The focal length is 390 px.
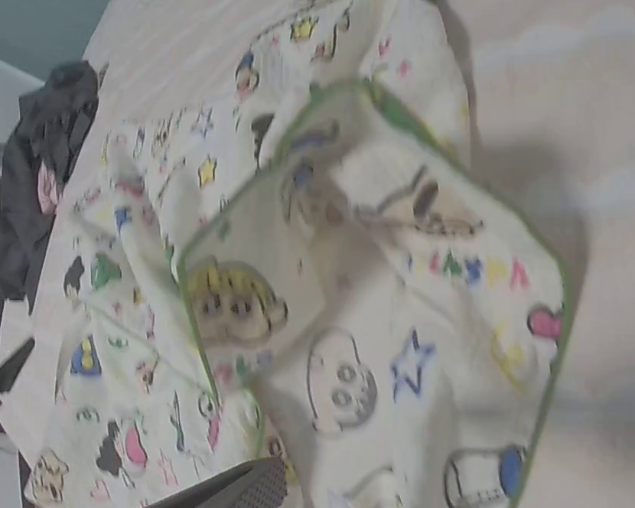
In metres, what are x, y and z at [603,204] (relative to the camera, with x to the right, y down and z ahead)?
(0.097, -0.019, 0.112)

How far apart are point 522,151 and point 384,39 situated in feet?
0.290

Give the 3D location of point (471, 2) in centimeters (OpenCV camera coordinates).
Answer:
(7.2, -13.5, 17.8)

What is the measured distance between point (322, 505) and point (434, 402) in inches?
3.12

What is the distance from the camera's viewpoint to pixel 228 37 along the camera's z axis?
378 mm

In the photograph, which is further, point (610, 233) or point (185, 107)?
point (185, 107)

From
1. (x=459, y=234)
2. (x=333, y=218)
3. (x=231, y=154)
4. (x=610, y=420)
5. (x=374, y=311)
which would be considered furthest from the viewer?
(x=231, y=154)

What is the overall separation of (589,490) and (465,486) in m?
0.041

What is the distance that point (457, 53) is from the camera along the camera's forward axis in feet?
0.572

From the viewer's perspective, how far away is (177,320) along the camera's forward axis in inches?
9.74

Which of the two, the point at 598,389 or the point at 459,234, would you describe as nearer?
the point at 598,389

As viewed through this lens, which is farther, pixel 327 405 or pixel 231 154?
pixel 231 154

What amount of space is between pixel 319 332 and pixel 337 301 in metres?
0.017

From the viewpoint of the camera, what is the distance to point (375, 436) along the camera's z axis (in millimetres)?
149

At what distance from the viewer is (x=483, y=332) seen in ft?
0.397

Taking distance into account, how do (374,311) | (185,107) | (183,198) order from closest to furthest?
1. (374,311)
2. (183,198)
3. (185,107)

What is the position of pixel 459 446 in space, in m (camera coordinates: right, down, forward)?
(0.044, 0.066, 0.119)

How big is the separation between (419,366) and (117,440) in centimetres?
29.8

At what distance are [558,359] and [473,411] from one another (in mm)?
34

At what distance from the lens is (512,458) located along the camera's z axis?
109mm

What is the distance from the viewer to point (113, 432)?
12.68 inches

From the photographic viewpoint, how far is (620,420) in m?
0.092

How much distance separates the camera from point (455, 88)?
15.6 cm
